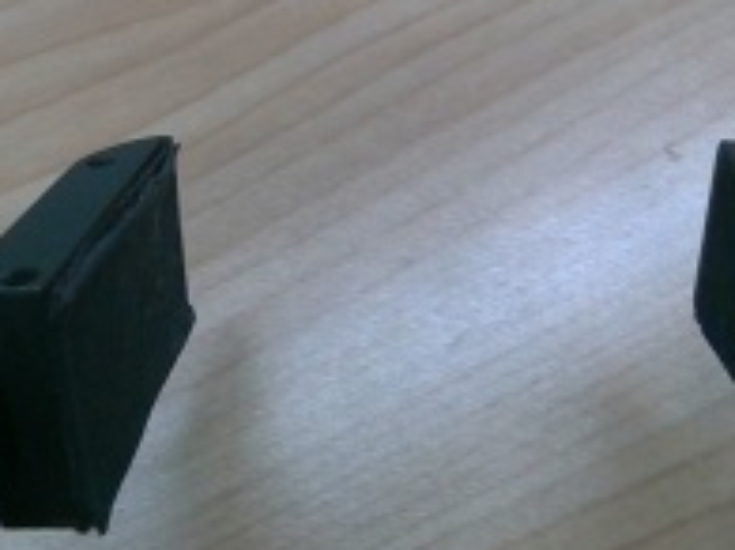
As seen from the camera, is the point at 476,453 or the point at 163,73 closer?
the point at 476,453

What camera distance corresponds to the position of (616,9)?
0.147 metres

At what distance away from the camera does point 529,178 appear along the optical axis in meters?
0.133

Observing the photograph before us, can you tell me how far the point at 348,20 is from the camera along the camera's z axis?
147mm

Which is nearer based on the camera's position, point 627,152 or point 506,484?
point 506,484

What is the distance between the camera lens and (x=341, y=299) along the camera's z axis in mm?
125

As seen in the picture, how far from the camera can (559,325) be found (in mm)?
122

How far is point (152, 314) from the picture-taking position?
0.093 meters

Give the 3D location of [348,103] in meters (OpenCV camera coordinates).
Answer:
(-0.003, -0.030, 0.140)

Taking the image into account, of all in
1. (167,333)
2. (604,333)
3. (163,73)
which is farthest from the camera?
(163,73)

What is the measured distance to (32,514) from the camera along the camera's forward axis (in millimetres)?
78

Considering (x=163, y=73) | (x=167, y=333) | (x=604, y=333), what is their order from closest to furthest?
(x=167, y=333) → (x=604, y=333) → (x=163, y=73)

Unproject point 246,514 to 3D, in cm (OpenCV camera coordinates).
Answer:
(-1.6, 3.2, 11.3)

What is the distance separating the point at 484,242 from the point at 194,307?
4.6cm

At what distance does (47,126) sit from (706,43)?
0.117m

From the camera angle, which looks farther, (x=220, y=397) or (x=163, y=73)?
(x=163, y=73)

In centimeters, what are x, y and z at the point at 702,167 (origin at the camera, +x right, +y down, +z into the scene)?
(5.6, -1.8, 13.3)

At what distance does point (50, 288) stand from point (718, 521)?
0.090m

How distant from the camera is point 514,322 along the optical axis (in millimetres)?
123

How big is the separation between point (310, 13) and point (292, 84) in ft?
0.054

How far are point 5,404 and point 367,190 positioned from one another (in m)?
0.071

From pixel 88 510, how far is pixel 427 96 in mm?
89

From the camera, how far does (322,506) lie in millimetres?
113
